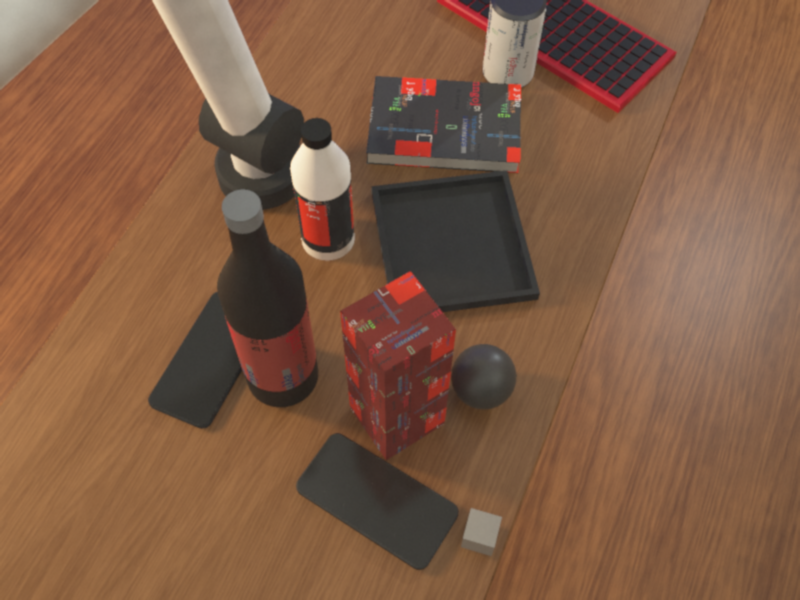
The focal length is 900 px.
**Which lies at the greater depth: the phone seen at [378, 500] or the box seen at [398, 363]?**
phone

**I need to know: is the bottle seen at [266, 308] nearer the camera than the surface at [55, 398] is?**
Yes

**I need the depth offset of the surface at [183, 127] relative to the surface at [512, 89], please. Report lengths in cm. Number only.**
85

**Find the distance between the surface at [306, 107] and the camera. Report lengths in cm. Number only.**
115

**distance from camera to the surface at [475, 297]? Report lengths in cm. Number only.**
99

